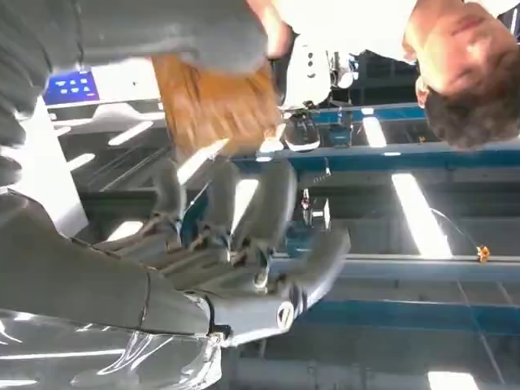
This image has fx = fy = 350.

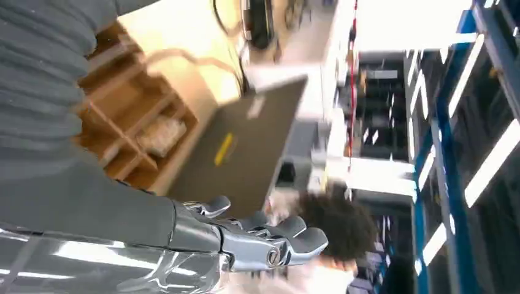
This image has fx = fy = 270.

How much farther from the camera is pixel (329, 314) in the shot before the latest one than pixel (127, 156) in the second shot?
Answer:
6.0 ft
